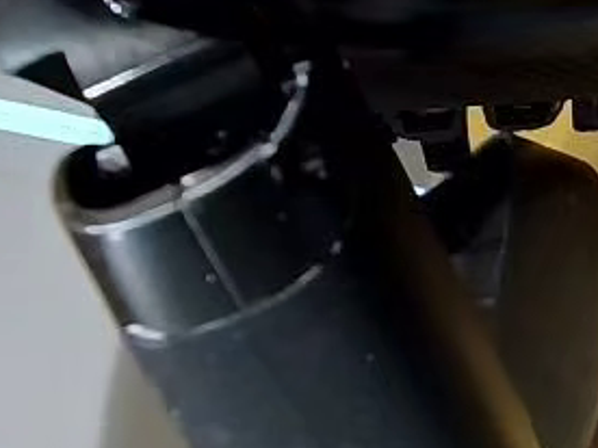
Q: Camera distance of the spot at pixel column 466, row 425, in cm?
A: roughly 6.4 centimetres
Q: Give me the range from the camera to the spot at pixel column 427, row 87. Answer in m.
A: roughly 0.073 metres
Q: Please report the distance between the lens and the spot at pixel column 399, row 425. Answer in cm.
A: roughly 6.4 centimetres
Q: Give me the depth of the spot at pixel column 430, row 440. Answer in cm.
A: roughly 6.4 centimetres
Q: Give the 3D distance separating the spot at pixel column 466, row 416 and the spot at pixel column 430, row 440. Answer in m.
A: roughly 0.004 metres
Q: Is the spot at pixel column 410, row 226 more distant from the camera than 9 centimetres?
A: no
